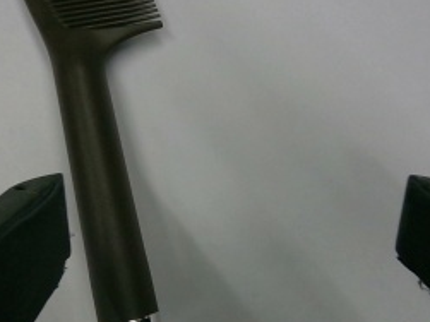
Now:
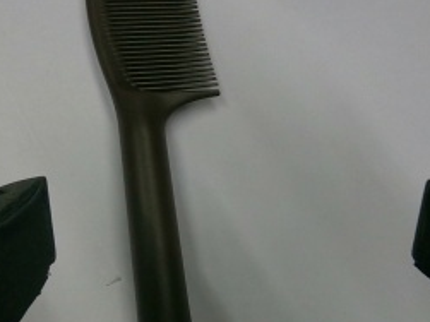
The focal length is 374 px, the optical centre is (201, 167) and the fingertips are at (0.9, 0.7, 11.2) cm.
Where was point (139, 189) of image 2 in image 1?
[78, 132]
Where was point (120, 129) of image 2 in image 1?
[54, 72]
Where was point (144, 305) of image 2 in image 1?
[94, 253]
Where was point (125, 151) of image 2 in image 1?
[61, 95]
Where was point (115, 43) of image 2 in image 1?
out of view
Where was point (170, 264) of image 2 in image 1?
[118, 206]
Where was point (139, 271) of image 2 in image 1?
[85, 215]
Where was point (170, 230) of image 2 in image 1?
[116, 171]
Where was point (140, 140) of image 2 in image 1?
[76, 84]
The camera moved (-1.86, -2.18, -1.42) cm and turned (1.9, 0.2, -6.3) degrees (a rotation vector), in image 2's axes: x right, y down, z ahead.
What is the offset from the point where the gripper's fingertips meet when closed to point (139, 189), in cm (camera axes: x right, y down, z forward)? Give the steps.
Match in image 1: (78, 132)
Lens distortion: small
Corrected for the turn = (78, 132) rotated by (-1.9, -0.2, 6.3) degrees = (81, 131)
Shift in x = 81 − 139 = -58 px
Pixels from centre = 81 − 201 = -120 px
Depth = (focal length × move right − pixels from centre × move ahead) ÷ shift = (374 × (-1.86) − (-120) × (-1.42)) ÷ (-58) = (-695.64 − 170.4) ÷ (-58) = -866.04 ÷ (-58) = 14.9 cm
Right of the camera = (x − centre x) × depth ÷ focal length = (139 − 201) × 14.9 ÷ 374 = -2.5 cm
Down from the camera = (y − centre y) × depth ÷ focal length = (189 − 167) × 14.9 ÷ 374 = 0.9 cm
Offset = (right, down, depth) − fingertips = (-2.5, 0.9, 14.9) − (0.9, 0.7, 11.2) = (-3.4, 0.2, 3.7) cm
Between the fingers? no
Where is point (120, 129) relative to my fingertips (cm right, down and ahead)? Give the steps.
Match in image 1: (54, 72)
Lens distortion: small
Corrected for the turn = (54, 72) rotated by (-1.9, -0.2, 6.3) degrees = (64, 69)
Shift in y = 69 − 129 = -60 px
Pixels from centre = 69 − 167 = -98 px
Depth = (focal length × move down − pixels from centre × move ahead) ÷ shift = (374 × (-2.18) − (-98) × (-1.42)) ÷ (-60) = (-815.32 − 139.16) ÷ (-60) = -954.48 ÷ (-60) = 15.9 cm
Right of the camera = (x − centre x) × depth ÷ focal length = (120 − 201) × 15.9 ÷ 374 = -3.4 cm
Down from the camera = (y − centre y) × depth ÷ focal length = (129 − 167) × 15.9 ÷ 374 = -1.6 cm
Offset = (right, down, depth) − fingertips = (-3.4, -1.6, 15.9) − (0.9, 0.7, 11.2) = (-4.3, -2.3, 4.7) cm
Between the fingers? no
